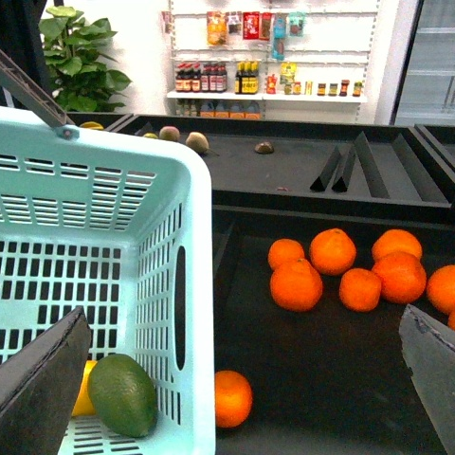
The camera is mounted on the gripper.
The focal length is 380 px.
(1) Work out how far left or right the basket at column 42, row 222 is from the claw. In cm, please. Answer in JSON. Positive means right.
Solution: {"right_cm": -20}
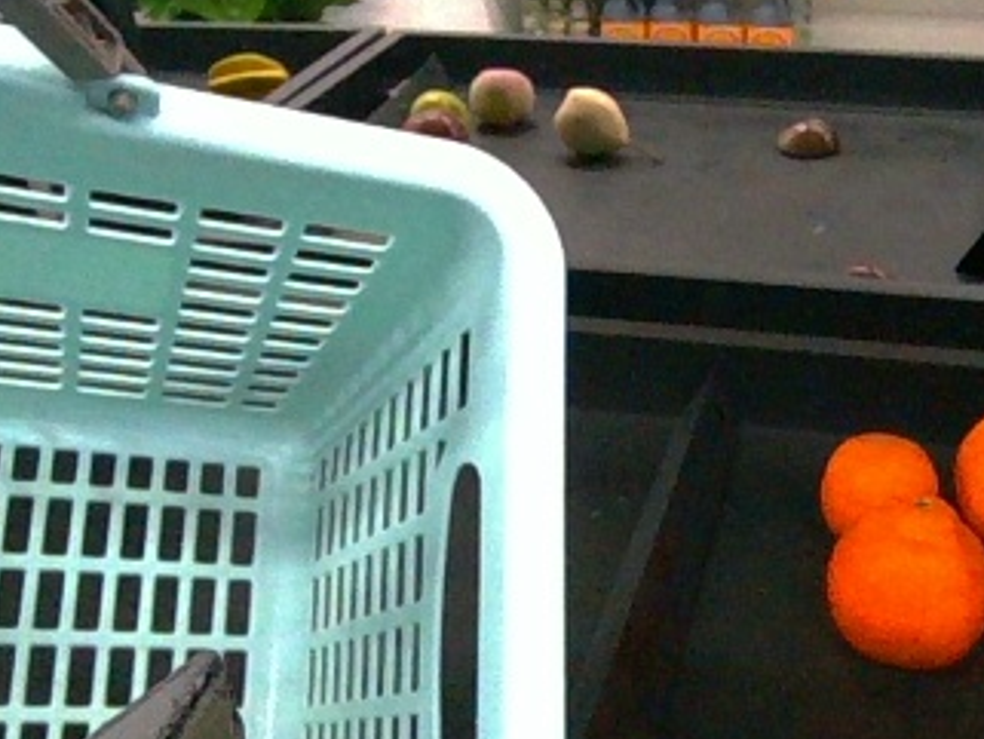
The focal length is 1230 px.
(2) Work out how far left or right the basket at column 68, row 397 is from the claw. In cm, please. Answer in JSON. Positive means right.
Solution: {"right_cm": -22}
